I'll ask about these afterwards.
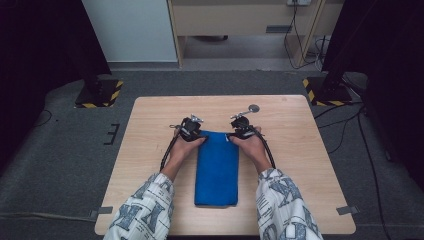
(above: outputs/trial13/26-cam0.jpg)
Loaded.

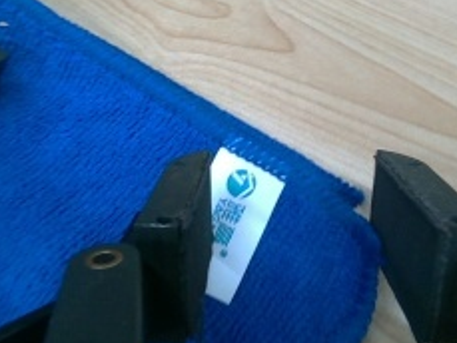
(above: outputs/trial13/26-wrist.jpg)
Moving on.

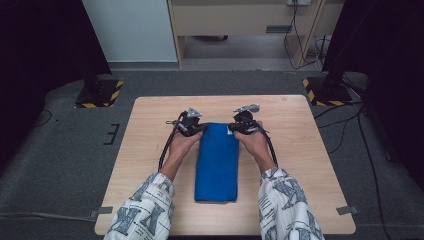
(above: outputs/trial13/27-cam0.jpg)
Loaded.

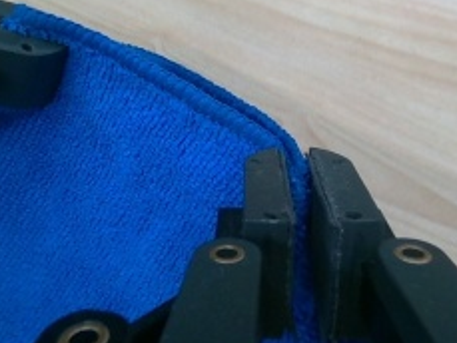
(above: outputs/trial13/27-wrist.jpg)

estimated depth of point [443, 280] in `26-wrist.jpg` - 2.7 inches
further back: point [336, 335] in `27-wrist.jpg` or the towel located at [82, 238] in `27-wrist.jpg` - the towel located at [82, 238] in `27-wrist.jpg`
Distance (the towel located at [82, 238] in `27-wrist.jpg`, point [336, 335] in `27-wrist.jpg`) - 3.1 inches
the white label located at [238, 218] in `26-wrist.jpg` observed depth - 3.8 inches
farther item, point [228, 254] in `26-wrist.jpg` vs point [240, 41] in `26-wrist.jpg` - point [240, 41] in `26-wrist.jpg`
